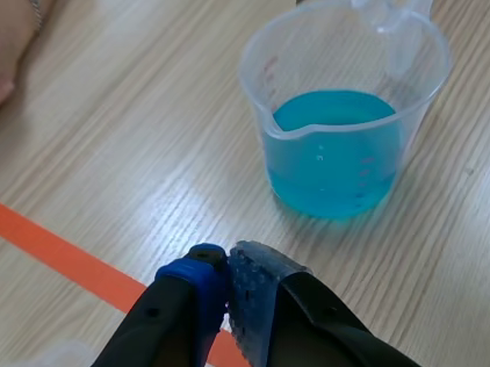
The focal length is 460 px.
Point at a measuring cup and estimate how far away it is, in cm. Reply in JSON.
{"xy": [341, 74], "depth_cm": 26.6}
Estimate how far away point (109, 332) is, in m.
0.26
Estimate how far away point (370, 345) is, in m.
0.08
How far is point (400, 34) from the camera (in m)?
0.23
